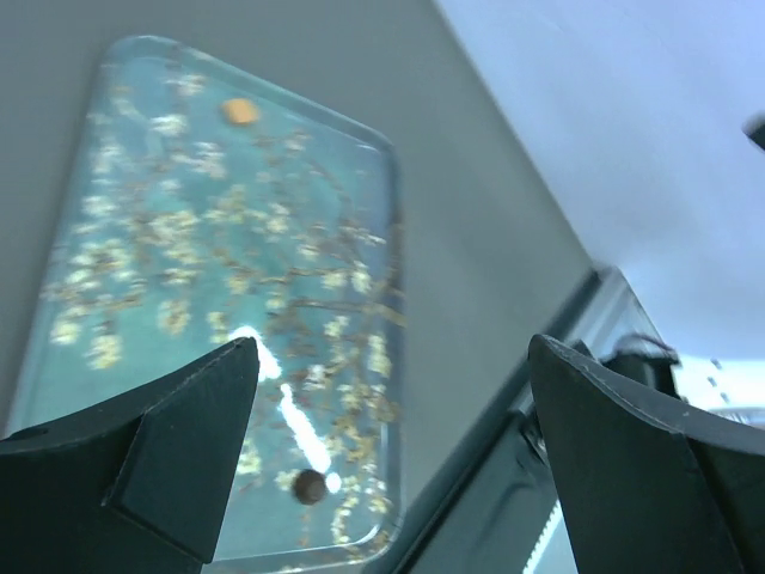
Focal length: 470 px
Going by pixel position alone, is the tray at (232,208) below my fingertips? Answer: No.
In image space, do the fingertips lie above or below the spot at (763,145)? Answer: Below.
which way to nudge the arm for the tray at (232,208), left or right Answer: Left.
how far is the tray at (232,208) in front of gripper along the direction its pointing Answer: 25.0 cm.
